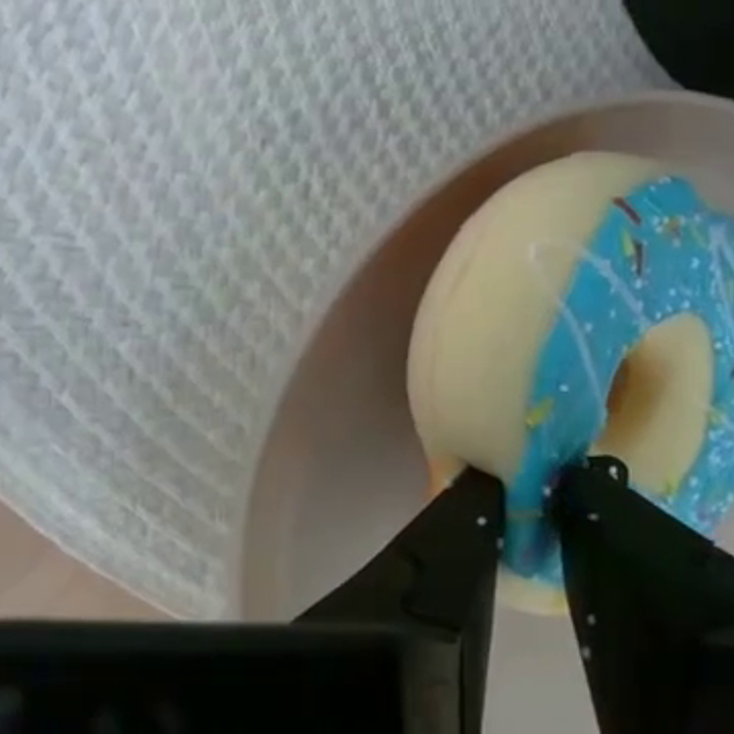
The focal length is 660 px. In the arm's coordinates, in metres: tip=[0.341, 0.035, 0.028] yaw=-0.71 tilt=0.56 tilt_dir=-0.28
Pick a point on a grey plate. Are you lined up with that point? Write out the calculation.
Grey plate: pixel (317, 408)
Going straight down, the gripper lands at: (424, 452)
Offset right in the image ≈ -0.025 m
Offset up in the image ≈ 0.013 m
Image right, in the arm's axes = (cos(yaw), sin(yaw)) = (cos(-0.71), sin(-0.71)) = (0.758, -0.652)
Image up, in the arm's axes = (-sin(yaw), cos(yaw)) = (0.652, 0.758)
Move = offset right · image right + offset up · image up = -0.025 · (0.758, -0.652) + 0.013 · (0.652, 0.758) = (-0.010, 0.026) m
Goal = tip + move = (0.341, 0.035) + (-0.010, 0.026) = (0.331, 0.061) m
Length of the move = √((-0.010)² + 0.026²) = 0.028 m
Lined up (within 0.02 m)? 0.028 ≥ 0.02, so no
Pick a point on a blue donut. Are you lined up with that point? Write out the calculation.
Blue donut: pixel (606, 368)
Going straight down, the gripper lands at: (424, 452)
Offset right in the image ≈ 0.011 m
Offset up in the image ≈ 0.021 m
Image right, in the arm's axes = (cos(yaw), sin(yaw)) = (cos(-0.71), sin(-0.71)) = (0.758, -0.652)
Image up, in the arm's axes = (-sin(yaw), cos(yaw)) = (0.652, 0.758)
Move = offset right · image right + offset up · image up = 0.011 · (0.758, -0.652) + 0.021 · (0.652, 0.758) = (0.022, 0.009) m
Goal = tip + move = (0.341, 0.035) + (0.022, 0.009) = (0.363, 0.044) m
Length of the move = √(0.022² + 0.009²) = 0.024 m
Lined up (within 0.02 m)? 0.024 ≥ 0.02, so no
